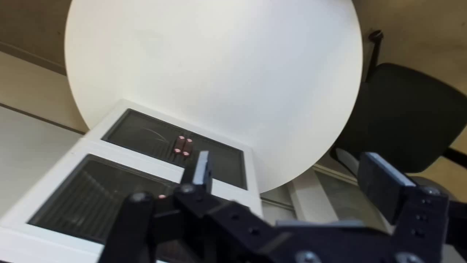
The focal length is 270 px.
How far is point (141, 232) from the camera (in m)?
0.089
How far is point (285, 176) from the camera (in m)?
1.001
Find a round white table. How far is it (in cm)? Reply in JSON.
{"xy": [219, 54], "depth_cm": 80.0}
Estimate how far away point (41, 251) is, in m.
0.382
